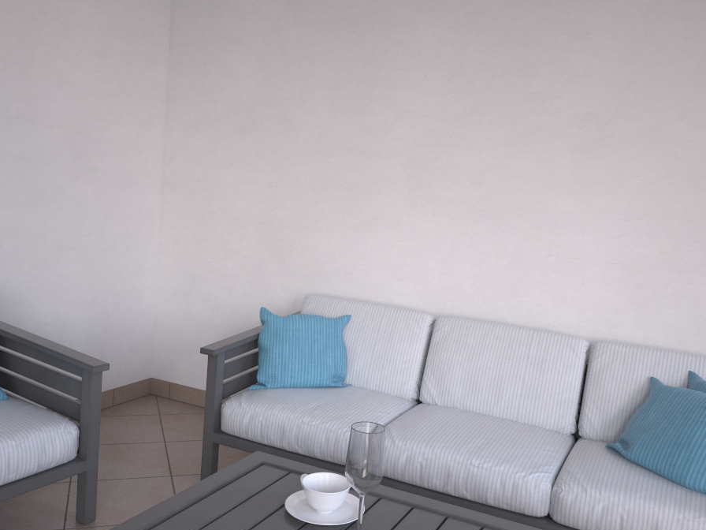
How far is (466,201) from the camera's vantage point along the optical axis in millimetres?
3185

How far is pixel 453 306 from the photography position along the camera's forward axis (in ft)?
10.6

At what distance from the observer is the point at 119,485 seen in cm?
288

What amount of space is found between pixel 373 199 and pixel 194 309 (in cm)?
125

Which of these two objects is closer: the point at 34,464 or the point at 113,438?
the point at 34,464

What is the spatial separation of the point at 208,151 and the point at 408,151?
117 centimetres

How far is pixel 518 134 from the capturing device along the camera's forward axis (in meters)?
3.06

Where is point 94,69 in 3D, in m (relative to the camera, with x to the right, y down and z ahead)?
(-1.26, -0.96, 3.44)

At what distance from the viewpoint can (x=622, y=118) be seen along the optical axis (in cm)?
287

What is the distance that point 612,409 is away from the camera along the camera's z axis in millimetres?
2670

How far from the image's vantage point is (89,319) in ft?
11.8

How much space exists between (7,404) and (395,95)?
2089 mm

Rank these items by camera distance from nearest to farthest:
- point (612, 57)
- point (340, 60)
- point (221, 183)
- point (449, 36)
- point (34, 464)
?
1. point (34, 464)
2. point (612, 57)
3. point (449, 36)
4. point (340, 60)
5. point (221, 183)

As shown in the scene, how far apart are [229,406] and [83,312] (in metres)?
1.16

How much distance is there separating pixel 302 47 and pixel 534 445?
7.21ft

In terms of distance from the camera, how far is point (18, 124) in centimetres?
310

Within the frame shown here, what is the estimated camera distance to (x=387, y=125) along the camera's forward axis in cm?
333

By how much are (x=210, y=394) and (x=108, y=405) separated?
121 centimetres

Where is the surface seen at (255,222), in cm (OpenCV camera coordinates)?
(-51, -23, 370)

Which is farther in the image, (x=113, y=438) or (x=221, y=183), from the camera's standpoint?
(x=221, y=183)

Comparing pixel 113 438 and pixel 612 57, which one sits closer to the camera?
pixel 612 57

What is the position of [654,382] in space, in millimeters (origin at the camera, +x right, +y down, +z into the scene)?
(1129, 441, 2598)

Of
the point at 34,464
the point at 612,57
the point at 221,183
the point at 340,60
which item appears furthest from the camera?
the point at 221,183
